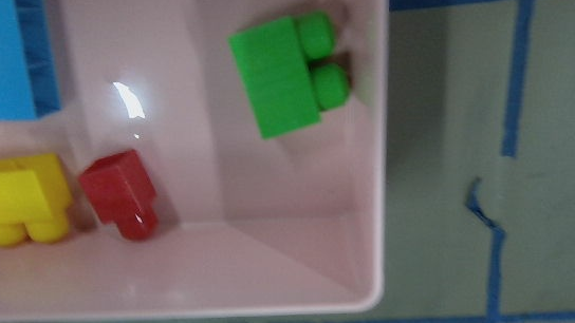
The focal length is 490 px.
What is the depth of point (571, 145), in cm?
32.3
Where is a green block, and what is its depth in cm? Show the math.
Pixel: (289, 96)
Edge pixels: (275, 20), (310, 124)
Apparent size = √((310 - 275)² + (124 - 20)²) = 110 px
Actual size ≈ 6.1 cm
Distance = focal length × actual size / apparent size = 490 × 6.1 / 110 = 27.2 cm
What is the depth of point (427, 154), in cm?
33.0
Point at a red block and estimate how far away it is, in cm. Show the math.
Pixel: (116, 186)
Edge pixels: (103, 157), (144, 239)
Apparent size = √((144 - 103)² + (239 - 157)²) = 92 px
Actual size ≈ 6.2 cm
Distance = focal length × actual size / apparent size = 490 × 6.2 / 92 = 33.0 cm
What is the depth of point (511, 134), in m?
0.322
